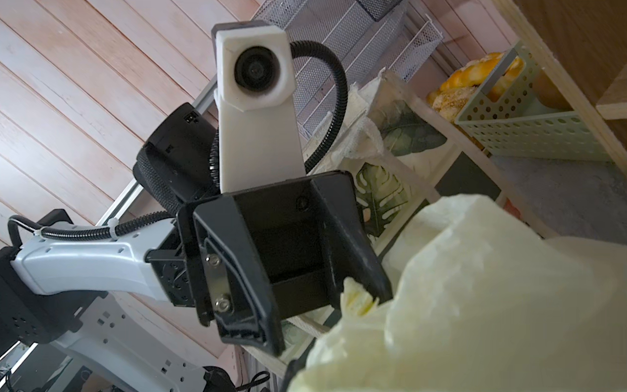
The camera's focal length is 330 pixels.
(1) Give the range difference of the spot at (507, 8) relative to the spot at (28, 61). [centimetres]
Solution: Approximately -48.2 centimetres.
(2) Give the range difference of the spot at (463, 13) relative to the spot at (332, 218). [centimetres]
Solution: Approximately 50.9 centimetres.
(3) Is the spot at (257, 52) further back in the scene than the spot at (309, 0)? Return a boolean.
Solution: False
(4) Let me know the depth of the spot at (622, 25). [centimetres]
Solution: Somewhere near 19.0 centimetres.
